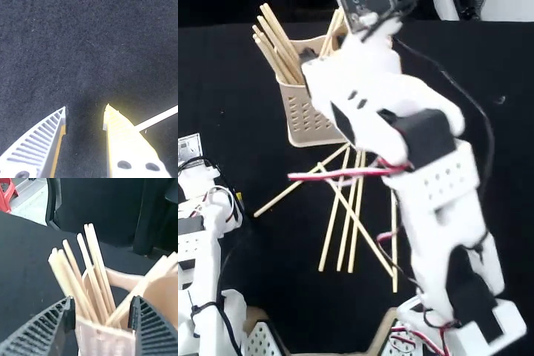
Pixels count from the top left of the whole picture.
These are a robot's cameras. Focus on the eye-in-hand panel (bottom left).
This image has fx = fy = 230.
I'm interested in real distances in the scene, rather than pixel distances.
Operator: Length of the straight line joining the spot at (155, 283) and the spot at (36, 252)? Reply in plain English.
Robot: Measured point to point, the spot at (155, 283) and the spot at (36, 252) are 29.8 cm apart.
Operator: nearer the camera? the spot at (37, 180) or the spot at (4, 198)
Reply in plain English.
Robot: Checking the spot at (37, 180) against the spot at (4, 198), the one with less depth is the spot at (4, 198).
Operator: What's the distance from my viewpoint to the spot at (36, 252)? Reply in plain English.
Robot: The spot at (36, 252) sits 48.7 cm from the camera.
